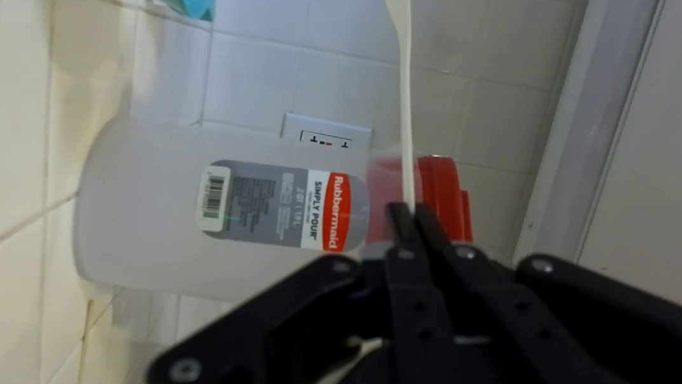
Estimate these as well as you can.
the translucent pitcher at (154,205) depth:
0.28 metres
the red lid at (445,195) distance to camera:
0.30 metres
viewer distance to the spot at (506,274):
0.13 metres
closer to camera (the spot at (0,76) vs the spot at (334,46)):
the spot at (0,76)
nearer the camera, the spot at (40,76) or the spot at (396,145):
the spot at (40,76)
